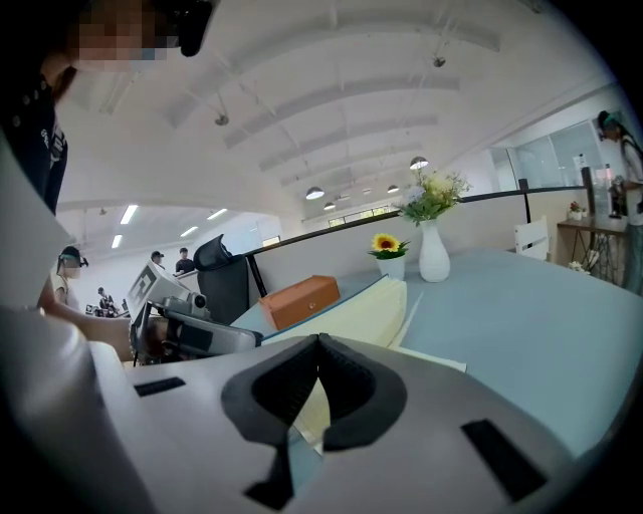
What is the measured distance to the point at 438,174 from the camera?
34.8 centimetres

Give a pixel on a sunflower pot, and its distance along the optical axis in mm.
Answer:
[387, 255], 497 mm

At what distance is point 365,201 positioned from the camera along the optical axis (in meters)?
5.706

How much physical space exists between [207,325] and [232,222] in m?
6.062

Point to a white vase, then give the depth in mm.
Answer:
(434,255), 411 mm

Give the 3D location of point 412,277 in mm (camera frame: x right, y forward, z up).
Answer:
(344, 516, -66)

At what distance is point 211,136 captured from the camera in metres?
2.186

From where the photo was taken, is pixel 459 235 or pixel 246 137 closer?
pixel 459 235

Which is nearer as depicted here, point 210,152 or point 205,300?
point 205,300

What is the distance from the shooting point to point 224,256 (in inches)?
28.26

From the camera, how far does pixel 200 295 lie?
0.176 meters

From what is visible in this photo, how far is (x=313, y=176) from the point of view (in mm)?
4738

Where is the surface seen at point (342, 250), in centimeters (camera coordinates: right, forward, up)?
(10.6, 74.4, 4.8)

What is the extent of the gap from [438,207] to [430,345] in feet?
1.209

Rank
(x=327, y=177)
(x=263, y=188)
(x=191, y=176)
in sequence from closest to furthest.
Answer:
(x=191, y=176), (x=263, y=188), (x=327, y=177)

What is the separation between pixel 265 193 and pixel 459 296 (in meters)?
5.143

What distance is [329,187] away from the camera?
17.630 ft

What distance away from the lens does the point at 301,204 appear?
5582 millimetres

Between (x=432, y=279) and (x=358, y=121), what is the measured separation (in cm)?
422.5
